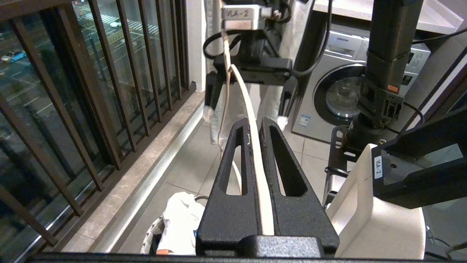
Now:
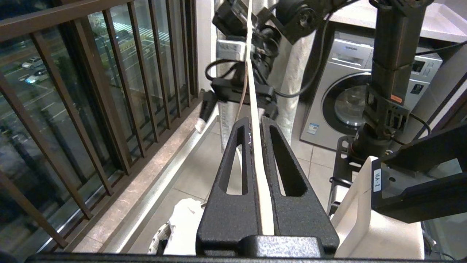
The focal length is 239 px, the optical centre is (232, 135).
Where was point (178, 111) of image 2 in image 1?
[169, 104]
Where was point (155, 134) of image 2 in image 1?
[146, 128]
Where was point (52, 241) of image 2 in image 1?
[41, 239]
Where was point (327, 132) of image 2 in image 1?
[318, 124]
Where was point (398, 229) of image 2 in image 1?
[401, 215]
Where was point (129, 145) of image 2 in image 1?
[119, 140]
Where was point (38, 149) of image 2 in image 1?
[23, 145]
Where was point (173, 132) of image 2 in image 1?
[164, 125]
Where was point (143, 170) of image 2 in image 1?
[134, 165]
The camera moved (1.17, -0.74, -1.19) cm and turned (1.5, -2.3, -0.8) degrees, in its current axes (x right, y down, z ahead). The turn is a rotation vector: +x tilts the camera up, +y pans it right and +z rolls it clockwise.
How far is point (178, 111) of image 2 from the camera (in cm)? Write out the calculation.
In image 1: (169, 104)
Lens distortion: small
Corrected for the turn = (169, 104) rotated by (-1.5, 2.3, 0.8) degrees = (180, 110)
Shift in x = 180 - 178 = 2 px, too small to triangulate
Depth by eye ≈ 150.0 cm
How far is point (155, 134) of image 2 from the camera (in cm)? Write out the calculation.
In image 1: (146, 128)
Lens distortion: small
Corrected for the turn = (146, 128) rotated by (-1.5, 2.3, 0.8) degrees = (157, 133)
Shift in x = 157 - 155 = 2 px, too small to triangulate
Depth by eye ≈ 133.1 cm
